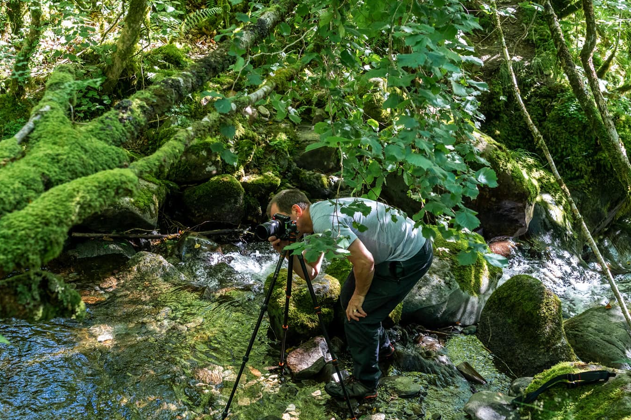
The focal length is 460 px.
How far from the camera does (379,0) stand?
207 centimetres

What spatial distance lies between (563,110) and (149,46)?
7.78 meters

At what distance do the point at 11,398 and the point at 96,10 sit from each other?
23.5 feet

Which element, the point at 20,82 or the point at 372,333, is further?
the point at 20,82

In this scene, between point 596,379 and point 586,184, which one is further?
point 586,184

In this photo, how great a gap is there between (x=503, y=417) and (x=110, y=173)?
322 centimetres

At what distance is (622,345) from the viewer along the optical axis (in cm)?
452

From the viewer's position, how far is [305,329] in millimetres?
4555

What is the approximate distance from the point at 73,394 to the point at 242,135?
514cm

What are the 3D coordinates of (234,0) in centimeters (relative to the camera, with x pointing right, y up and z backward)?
(-38, 98, -218)

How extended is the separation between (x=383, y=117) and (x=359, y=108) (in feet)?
18.6

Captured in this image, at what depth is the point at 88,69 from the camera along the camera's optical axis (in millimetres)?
6394

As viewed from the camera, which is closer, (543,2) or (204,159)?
(543,2)

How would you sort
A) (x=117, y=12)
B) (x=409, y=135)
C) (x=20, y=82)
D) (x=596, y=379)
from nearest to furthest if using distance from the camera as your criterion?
(x=409, y=135), (x=596, y=379), (x=20, y=82), (x=117, y=12)

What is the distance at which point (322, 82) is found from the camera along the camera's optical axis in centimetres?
243

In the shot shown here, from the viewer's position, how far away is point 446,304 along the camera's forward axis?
17.2 ft

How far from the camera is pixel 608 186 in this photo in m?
8.75

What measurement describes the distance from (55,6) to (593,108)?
6.84 m

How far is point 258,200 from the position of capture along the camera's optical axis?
7.33 m

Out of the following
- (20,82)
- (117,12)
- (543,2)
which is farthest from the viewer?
(117,12)

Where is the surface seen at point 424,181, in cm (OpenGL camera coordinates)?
(43, 11, -185)

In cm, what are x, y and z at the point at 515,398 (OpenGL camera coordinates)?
(153, -145, -356)

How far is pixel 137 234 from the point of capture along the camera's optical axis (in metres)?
6.43
